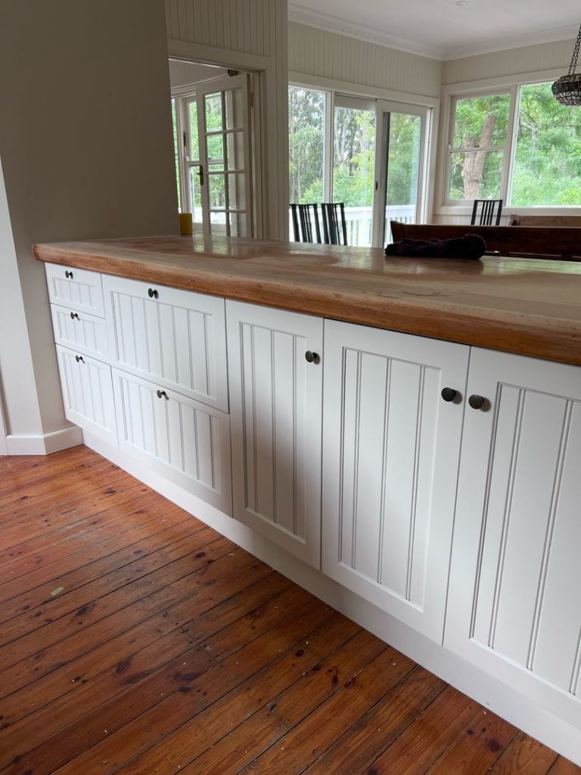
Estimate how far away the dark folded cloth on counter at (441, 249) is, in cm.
169.9
